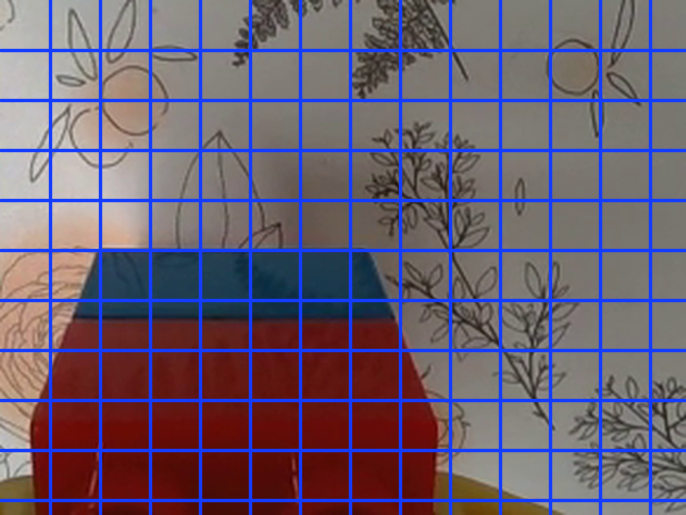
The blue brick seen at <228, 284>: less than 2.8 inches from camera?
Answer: no
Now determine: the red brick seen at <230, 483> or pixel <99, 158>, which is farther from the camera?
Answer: pixel <99, 158>
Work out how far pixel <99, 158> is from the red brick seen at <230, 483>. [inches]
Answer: 2.9 inches
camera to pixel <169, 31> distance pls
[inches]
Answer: 5.2 inches
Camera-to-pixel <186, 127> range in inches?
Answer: 5.4 inches
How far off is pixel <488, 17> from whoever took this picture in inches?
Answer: 5.4 inches
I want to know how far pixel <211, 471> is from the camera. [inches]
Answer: 3.1 inches
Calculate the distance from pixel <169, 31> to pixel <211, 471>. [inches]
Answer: 3.0 inches
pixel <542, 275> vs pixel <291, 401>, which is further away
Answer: pixel <542, 275>
